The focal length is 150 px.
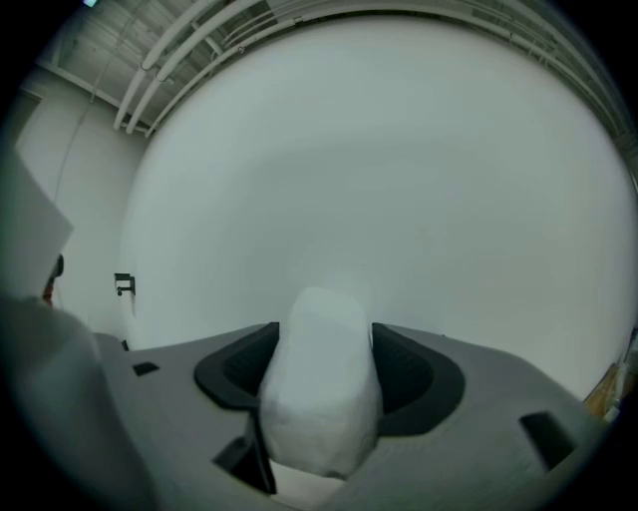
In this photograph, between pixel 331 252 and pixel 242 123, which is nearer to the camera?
pixel 331 252

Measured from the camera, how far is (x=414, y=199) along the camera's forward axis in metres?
0.188

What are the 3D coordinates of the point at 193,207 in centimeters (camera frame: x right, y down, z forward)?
(-27.0, -9.9, 26.1)

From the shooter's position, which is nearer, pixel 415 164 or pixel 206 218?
pixel 415 164

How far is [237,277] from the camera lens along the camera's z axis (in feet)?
0.727

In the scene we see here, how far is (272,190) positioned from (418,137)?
265 mm

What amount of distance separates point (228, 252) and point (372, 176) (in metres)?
0.259

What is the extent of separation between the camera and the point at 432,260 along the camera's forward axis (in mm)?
174

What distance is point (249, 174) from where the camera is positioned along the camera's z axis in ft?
0.792

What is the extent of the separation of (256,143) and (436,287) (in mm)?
395

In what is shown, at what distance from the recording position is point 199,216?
0.830 feet

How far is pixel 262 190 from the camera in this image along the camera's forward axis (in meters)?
0.232

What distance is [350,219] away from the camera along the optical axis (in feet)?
0.660

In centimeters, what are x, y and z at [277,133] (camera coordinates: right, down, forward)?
(-8.2, -23.4, 24.3)

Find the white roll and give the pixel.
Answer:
(322, 384)

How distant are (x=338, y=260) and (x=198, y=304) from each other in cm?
26.6

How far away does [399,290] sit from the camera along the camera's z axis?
7.11 inches
